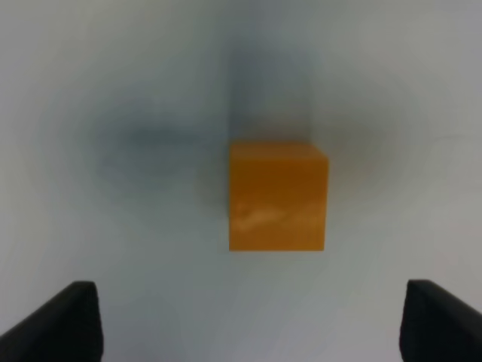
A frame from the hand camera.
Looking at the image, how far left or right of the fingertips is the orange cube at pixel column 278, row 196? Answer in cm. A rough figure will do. right: 1 cm
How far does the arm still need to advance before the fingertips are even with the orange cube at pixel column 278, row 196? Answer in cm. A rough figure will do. 6 cm
